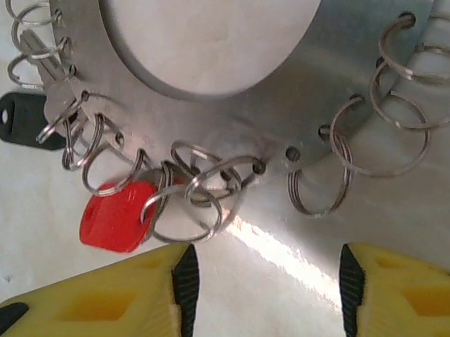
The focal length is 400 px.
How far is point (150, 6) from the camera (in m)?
0.133
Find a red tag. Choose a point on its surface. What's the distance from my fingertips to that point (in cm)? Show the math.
Where the fingertips would meet: at (269, 261), depth ≈ 9.3 cm
Red tag: at (110, 223), depth ≈ 12.4 cm
Ahead = object depth − fingertip depth = 12.4 − 9.3 = 3.1 cm
Right of the fingertips ≈ -5.0 cm
Down from the fingertips ≈ -0.1 cm
Total distance = √(ahead² + right² + down²) = √(3.1² + (-5.0)² + (-0.1)²) = 5.9 cm
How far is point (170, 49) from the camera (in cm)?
13.0
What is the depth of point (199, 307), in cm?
12.9
